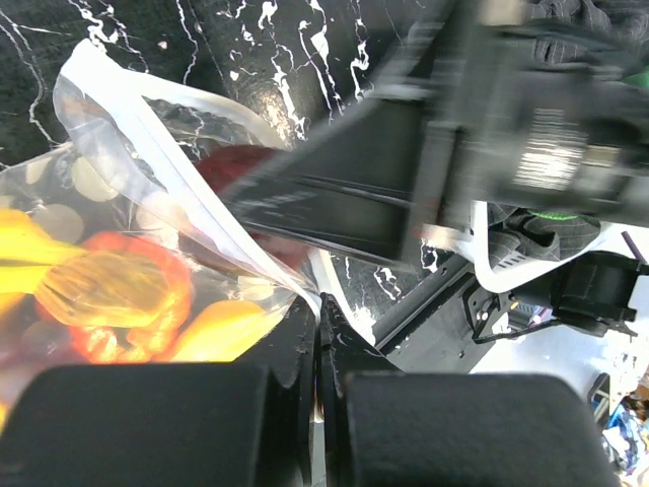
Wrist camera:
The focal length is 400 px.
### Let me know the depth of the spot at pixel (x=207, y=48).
0.266 m

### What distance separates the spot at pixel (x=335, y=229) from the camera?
0.153 m

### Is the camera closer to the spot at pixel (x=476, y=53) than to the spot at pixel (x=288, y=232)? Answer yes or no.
yes

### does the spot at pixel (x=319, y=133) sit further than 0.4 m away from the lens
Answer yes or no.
no

